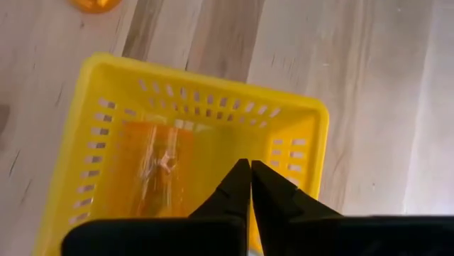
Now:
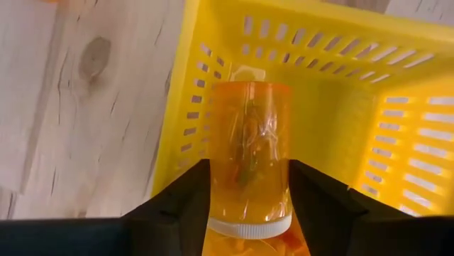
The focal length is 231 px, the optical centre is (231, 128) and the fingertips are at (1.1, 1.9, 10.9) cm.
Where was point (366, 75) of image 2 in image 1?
[253, 122]
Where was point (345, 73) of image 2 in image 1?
[236, 120]
